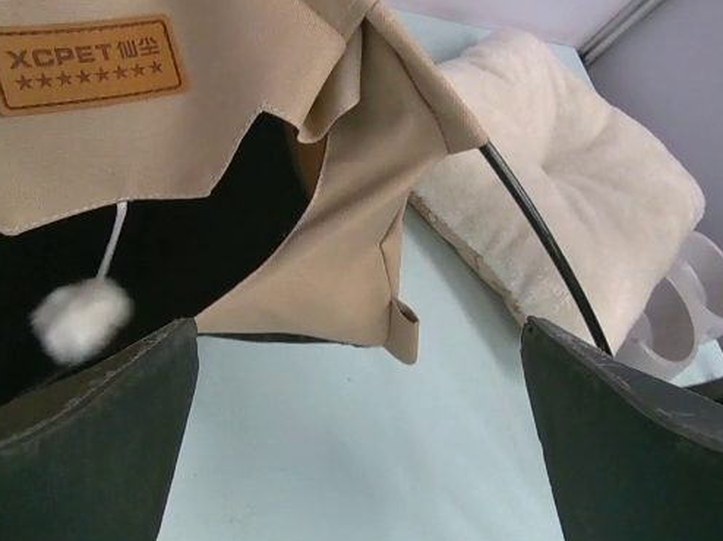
Tell me how far into the scene the point at [508, 249] sits, measured from the camera.
=> 21.2 in
i need the depth for the point at [703, 455]
=> 2.7 in
Is the camera closer to the point at [293, 275] than to the point at [224, 377]?
=> Yes
what is distance of the point at [40, 500] to the camera
=> 3.0 in
Please determine how far apart the point at [293, 275] and the point at [40, 500] are.
=> 7.5 in
Does the point at [407, 214] fall at a range of less than 20 in from the camera?
=> No
how far away is the point at [180, 85] from the camera in this shot
=> 8.9 in
